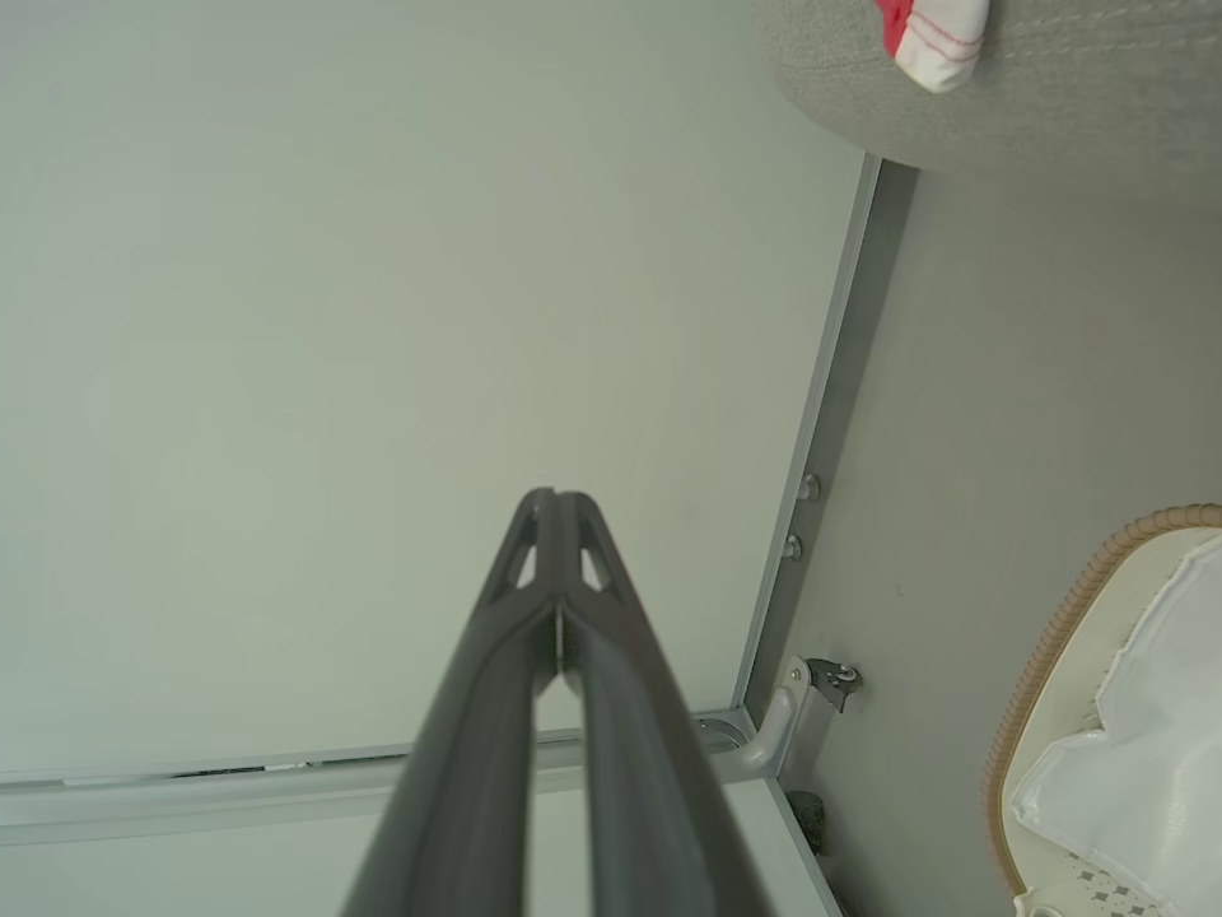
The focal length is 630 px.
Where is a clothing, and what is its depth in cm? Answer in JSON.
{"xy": [926, 40], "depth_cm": 18.5}
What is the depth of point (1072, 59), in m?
0.162
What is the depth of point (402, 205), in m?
0.618
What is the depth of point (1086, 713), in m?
0.399
